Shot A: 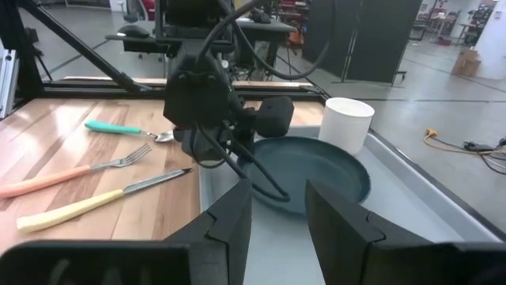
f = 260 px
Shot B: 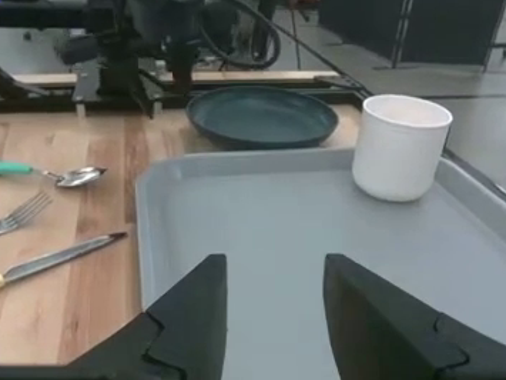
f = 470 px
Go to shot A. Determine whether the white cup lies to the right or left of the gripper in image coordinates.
right
